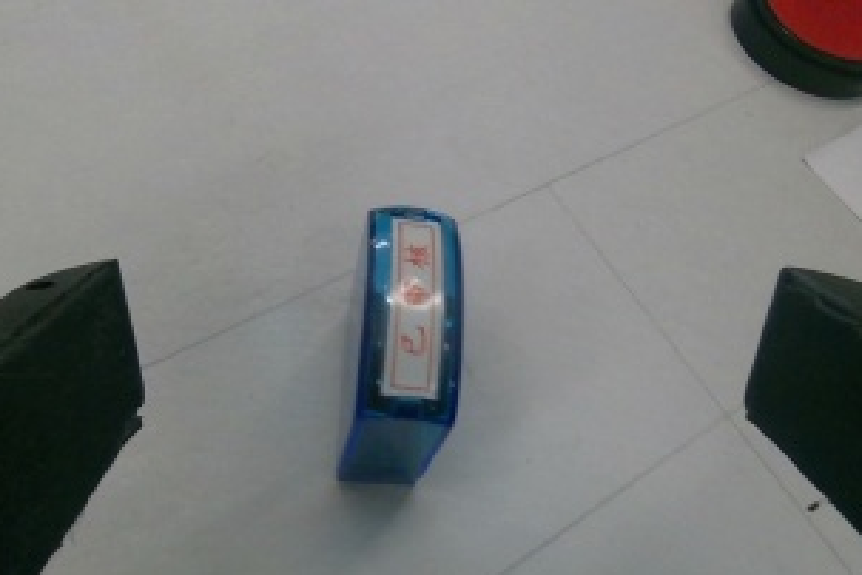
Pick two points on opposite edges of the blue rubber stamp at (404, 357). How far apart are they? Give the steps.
Real size ~ 6.5 cm
Opposite edges: (395, 481), (415, 208)
Apparent size = sqrt((415 - 395)**2 + (481 - 208)**2) = 274 px
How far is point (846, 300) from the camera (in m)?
0.075
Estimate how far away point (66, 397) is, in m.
0.074
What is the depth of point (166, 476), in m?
0.152
